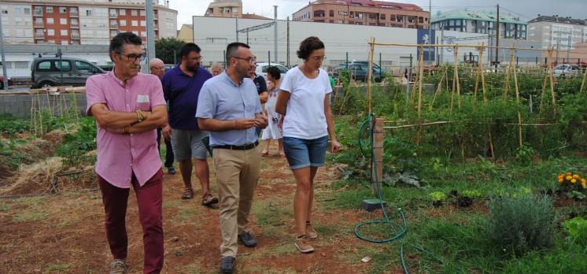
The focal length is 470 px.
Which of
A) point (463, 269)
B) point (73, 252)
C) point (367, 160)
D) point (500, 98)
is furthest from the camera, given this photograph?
point (500, 98)

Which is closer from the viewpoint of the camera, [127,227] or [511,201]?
[511,201]

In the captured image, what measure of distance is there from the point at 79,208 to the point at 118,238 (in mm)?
2034

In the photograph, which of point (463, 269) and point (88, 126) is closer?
point (463, 269)

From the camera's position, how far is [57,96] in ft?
41.5

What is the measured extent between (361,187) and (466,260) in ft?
7.29

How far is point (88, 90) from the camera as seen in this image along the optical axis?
9.65 ft

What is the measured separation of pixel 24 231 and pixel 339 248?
115 inches

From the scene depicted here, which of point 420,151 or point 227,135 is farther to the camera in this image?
point 420,151

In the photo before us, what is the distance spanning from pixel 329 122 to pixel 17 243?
113 inches

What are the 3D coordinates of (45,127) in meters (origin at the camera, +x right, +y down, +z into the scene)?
(-5.34, -0.21, 10.14)

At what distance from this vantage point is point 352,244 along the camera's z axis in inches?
155

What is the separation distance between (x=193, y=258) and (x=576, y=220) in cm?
300

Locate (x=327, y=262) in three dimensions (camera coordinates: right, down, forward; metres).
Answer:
(0.26, 0.96, 3.60)

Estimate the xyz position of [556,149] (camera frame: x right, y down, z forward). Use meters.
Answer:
(4.00, 0.20, 7.16)

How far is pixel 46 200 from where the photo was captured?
536 centimetres

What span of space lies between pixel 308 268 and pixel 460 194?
2.18 metres

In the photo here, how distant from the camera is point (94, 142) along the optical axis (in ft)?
26.4

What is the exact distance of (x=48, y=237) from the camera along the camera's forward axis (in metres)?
4.19

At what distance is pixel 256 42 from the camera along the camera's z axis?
173 ft

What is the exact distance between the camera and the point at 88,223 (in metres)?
4.57

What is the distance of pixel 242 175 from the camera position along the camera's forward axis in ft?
12.2

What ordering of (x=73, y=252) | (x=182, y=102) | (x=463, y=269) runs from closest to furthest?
(x=463, y=269), (x=73, y=252), (x=182, y=102)
